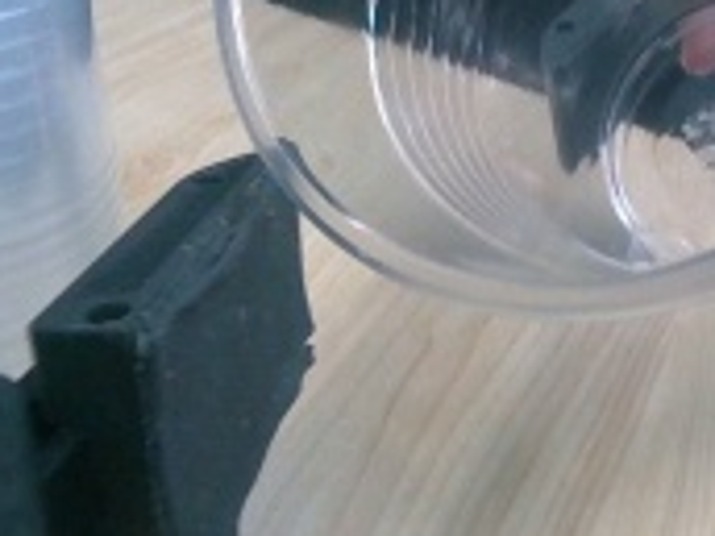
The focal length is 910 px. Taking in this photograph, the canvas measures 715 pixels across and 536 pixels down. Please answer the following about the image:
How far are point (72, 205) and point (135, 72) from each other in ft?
1.11

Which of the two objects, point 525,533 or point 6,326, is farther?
point 525,533

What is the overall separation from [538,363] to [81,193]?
0.21 meters

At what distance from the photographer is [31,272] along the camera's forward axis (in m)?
0.17

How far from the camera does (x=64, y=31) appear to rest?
0.16 metres

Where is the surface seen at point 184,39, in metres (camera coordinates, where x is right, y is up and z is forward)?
(-0.096, 0.131, 0.533)

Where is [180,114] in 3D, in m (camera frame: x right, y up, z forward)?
(-0.085, 0.077, 0.467)

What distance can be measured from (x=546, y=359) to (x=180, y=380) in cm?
28.3

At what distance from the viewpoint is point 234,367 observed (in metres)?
0.08

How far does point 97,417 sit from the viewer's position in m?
0.07

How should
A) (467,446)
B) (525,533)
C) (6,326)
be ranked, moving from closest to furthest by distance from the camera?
(6,326)
(525,533)
(467,446)

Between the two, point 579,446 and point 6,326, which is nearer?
point 6,326

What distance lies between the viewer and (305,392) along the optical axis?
32.3 cm

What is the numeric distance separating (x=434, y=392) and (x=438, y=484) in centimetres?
4.0

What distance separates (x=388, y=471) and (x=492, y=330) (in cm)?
8.1

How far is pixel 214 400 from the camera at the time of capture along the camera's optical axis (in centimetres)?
8.0

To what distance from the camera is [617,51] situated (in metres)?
0.14

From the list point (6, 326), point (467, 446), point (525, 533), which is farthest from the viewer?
point (467, 446)

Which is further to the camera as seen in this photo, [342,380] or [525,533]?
[342,380]

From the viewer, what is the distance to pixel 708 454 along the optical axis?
1.018 ft

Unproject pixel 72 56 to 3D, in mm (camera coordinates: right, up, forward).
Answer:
(-48, 37, 165)

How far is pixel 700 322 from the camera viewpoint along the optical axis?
36.9 cm

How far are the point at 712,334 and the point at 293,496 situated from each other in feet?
0.61
